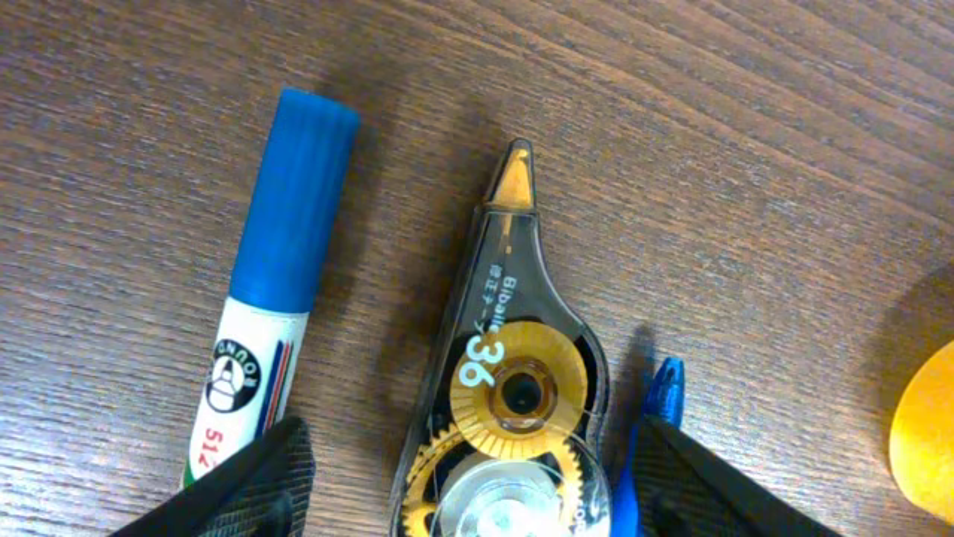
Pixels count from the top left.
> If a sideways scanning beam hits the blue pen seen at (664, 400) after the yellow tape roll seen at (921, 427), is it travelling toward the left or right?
left
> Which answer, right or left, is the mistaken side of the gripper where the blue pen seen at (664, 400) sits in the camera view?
left
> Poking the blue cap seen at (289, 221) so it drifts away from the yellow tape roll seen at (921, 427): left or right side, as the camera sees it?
right
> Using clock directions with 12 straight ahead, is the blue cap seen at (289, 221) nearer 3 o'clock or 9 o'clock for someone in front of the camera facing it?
3 o'clock
